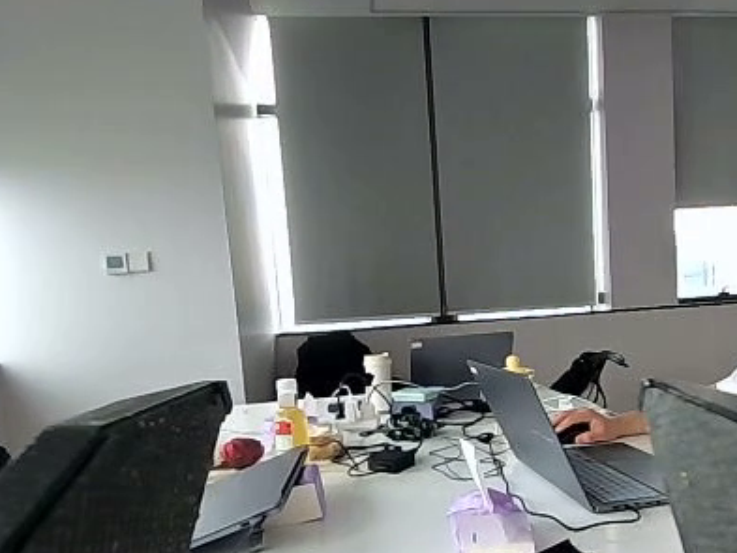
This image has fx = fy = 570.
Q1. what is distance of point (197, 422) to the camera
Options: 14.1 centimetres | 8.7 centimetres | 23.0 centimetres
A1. 8.7 centimetres

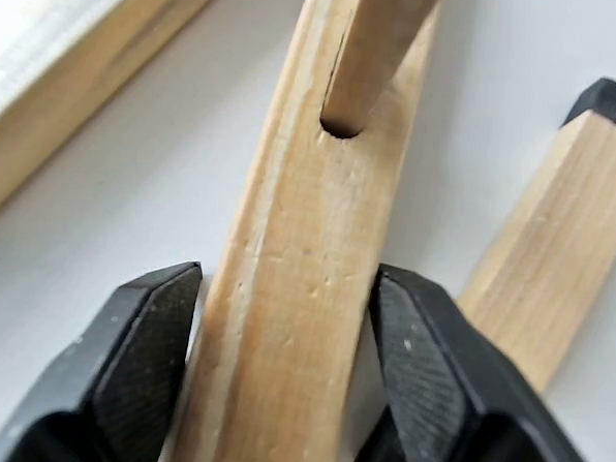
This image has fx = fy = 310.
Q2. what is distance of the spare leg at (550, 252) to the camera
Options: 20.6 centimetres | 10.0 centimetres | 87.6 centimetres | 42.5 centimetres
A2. 10.0 centimetres

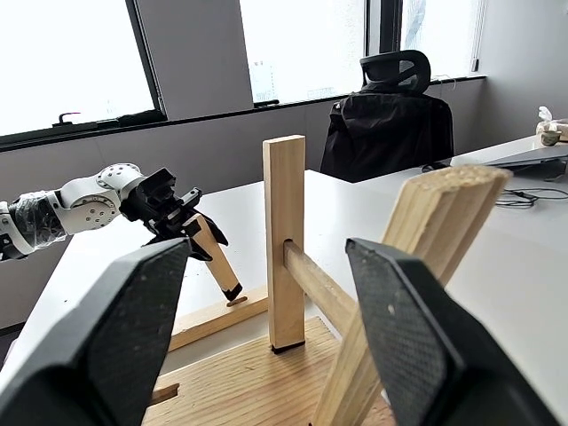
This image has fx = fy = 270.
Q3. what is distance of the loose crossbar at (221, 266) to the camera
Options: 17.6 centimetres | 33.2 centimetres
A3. 33.2 centimetres

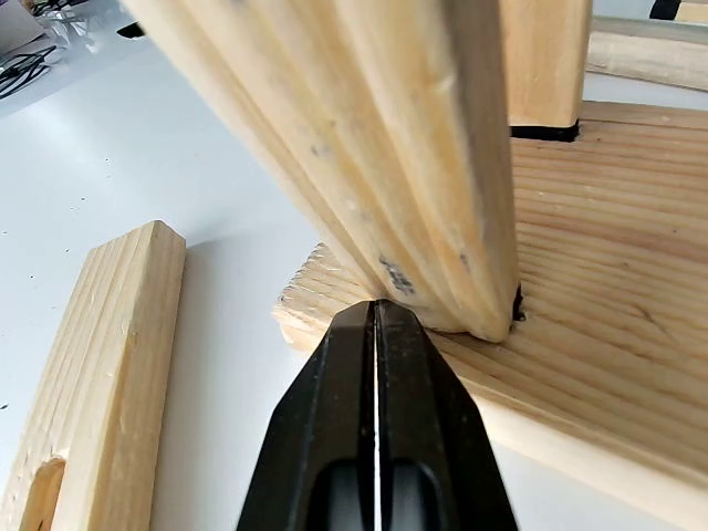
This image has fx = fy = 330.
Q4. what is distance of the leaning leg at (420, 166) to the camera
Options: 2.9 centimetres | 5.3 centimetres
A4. 5.3 centimetres

